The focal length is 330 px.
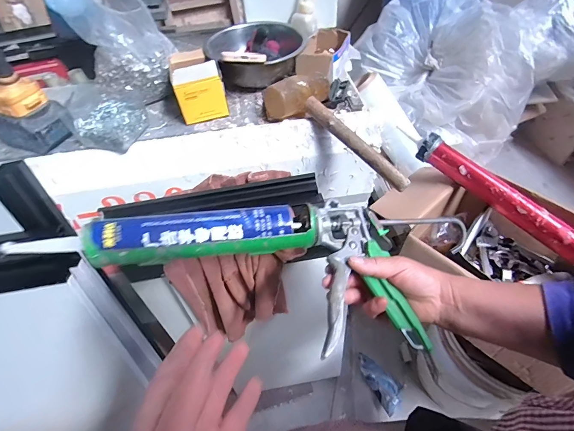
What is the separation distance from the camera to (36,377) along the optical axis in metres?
0.762

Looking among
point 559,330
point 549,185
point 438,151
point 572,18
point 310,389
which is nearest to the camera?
point 559,330

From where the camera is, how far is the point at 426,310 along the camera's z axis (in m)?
0.359

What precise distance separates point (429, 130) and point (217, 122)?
0.974m

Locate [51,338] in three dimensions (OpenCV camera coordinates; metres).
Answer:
(-0.536, 0.281, 0.745)

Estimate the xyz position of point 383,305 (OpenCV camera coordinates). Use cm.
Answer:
(10.7, 9.9, 35.6)

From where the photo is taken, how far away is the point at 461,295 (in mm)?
349

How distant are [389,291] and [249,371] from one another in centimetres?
79.0

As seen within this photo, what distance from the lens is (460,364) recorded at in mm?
716

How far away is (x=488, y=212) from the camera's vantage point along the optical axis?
2.438 feet

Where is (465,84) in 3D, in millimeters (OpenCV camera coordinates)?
(714, -521, 1292)

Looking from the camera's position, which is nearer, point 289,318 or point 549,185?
point 289,318

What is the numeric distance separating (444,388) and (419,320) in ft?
2.063

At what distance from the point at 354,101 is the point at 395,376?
33.98 inches

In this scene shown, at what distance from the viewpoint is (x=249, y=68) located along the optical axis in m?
0.603

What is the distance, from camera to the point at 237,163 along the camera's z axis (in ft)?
1.966

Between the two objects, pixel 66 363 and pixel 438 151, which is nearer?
pixel 438 151

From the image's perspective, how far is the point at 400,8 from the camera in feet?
5.093

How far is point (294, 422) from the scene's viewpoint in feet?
3.247

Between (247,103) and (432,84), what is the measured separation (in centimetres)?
108.0

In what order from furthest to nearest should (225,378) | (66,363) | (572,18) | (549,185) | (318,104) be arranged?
(549,185)
(572,18)
(66,363)
(318,104)
(225,378)

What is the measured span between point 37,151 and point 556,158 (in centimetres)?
207.3

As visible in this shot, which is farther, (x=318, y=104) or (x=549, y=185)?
(x=549, y=185)
